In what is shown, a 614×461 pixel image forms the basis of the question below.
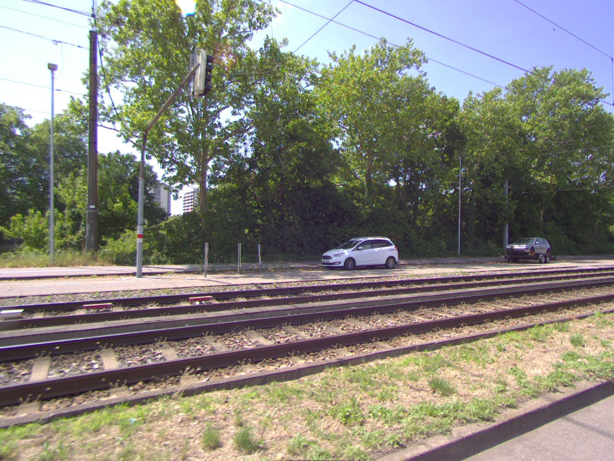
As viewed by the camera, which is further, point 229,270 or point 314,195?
point 314,195

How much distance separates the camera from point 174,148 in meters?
18.7

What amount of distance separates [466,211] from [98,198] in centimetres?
2911

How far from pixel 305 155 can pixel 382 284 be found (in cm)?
1390

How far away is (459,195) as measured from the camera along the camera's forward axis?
3819 cm

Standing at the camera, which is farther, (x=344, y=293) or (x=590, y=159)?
(x=590, y=159)

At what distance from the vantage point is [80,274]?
46.6 feet

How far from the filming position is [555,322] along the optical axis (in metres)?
5.69

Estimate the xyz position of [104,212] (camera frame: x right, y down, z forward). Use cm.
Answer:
(-1050, -89, 1978)

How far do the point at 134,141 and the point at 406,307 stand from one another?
19247 mm

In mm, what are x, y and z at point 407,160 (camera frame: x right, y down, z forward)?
(8131, -5428, 30556)

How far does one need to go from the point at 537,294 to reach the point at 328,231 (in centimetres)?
1661

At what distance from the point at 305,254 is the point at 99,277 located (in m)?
12.9

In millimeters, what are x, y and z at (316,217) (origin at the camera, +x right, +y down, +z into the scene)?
(689, -853, 26155)

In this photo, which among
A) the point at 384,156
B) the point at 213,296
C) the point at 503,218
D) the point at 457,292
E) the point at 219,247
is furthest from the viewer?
the point at 503,218

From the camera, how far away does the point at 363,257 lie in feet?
64.6

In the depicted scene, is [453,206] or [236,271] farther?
[453,206]

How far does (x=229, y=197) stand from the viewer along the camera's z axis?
2320 centimetres

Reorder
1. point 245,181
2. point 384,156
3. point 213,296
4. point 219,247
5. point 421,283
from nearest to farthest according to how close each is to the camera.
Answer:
point 213,296 → point 421,283 → point 219,247 → point 245,181 → point 384,156

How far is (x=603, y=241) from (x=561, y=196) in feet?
36.1

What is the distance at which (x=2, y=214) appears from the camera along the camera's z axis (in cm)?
5948

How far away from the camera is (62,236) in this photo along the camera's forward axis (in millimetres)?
19810

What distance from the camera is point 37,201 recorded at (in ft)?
217
